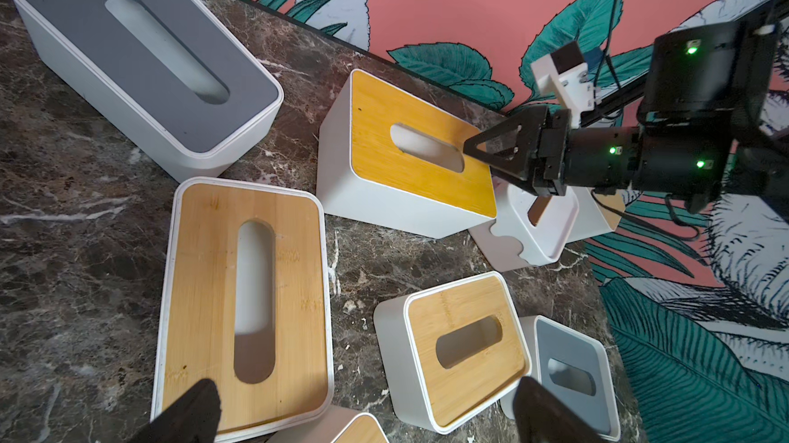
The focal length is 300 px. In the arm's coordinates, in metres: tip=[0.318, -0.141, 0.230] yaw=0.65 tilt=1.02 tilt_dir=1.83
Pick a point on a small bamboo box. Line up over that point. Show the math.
Small bamboo box: at (246, 324)
Going straight down, the gripper lands at: (248, 381)
Error right in the image ≈ -0.004 m
Error up in the image ≈ 0.038 m
Image right, in the arm's axes = (cos(yaw), sin(yaw)) = (cos(0.65), sin(0.65)) = (0.796, 0.605)
Image up, in the arm's axes = (-sin(yaw), cos(yaw)) = (-0.605, 0.796)
Move = error right × image right + error up × image up = -0.004 × (0.796, 0.605) + 0.038 × (-0.605, 0.796) = (-0.026, 0.028) m
Goal = tip + move = (0.318, -0.141) + (-0.026, 0.028) = (0.292, -0.113) m
Length of the move = √((-0.026)² + 0.028²) = 0.038 m
Lined up before moving (within 0.02 m)? 0.038 ≥ 0.02, so no
